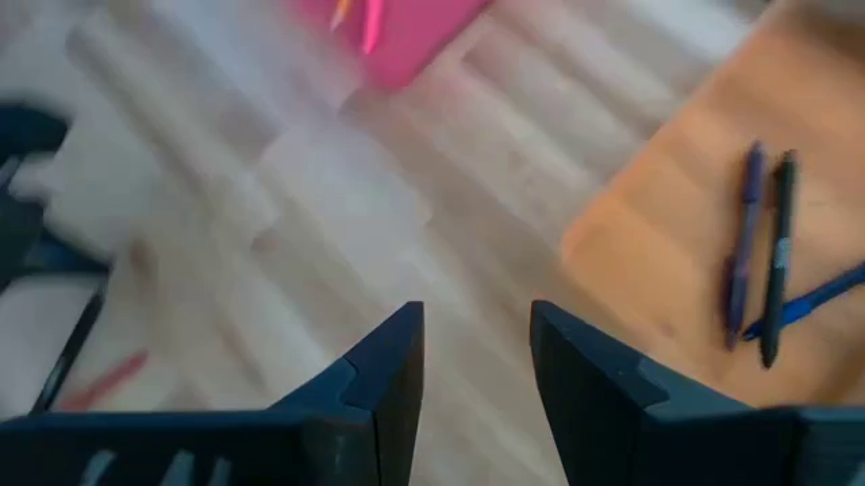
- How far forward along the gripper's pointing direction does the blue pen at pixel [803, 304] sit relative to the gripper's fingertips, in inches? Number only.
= 5.8
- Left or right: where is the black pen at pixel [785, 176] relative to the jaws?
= right
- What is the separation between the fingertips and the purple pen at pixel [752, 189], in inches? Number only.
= 10.5
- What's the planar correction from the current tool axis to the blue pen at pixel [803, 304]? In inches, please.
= right: 8.5; down: 2.9
